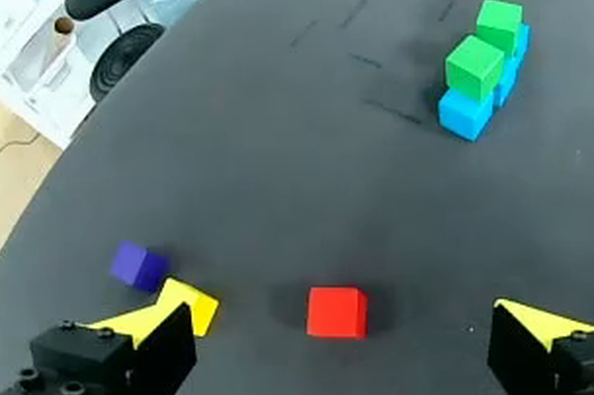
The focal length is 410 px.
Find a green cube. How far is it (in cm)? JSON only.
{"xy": [473, 63], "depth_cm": 25.8}
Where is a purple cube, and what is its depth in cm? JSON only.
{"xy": [135, 264], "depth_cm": 27.8}
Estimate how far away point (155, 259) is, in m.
0.292
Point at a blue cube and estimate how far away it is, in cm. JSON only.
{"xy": [466, 116], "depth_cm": 27.7}
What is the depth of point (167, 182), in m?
0.345
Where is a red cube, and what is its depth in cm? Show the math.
Position in the image: (335, 307)
Endpoints: (309, 312), (366, 312)
Span in pixels = 366 − 309 = 57 px
True span ≈ 3.4 cm
Distance from the camera = focal length × true span ÷ span in pixels = 410 × 3.4 ÷ 57 = 24.5 cm
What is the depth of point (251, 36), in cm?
41.2
